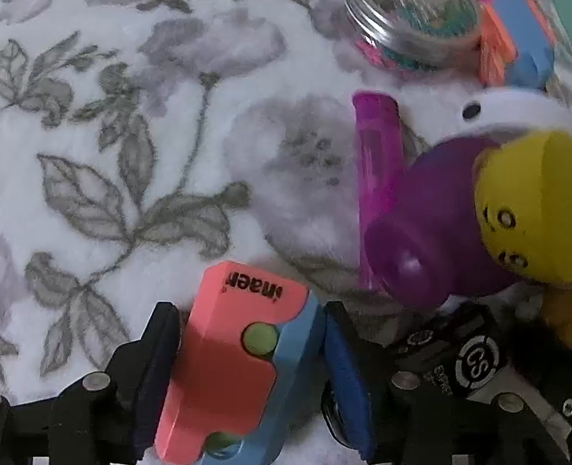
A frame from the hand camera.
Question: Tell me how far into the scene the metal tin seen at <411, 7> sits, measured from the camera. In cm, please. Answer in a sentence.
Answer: It's 13.7 cm away.

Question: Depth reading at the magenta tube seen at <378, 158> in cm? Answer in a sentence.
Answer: The depth is 13.5 cm.

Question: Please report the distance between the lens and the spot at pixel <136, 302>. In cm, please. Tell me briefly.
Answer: 12.5 cm.

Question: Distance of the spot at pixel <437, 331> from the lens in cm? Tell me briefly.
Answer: Looks like 11.8 cm.

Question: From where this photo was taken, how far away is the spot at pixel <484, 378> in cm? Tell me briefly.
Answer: Roughly 10.5 cm.

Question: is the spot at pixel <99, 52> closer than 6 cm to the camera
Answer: No

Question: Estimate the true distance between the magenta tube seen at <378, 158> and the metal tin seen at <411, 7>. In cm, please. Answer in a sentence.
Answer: My estimate is 7.5 cm.

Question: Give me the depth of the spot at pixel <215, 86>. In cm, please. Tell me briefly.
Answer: 14.7 cm or so.

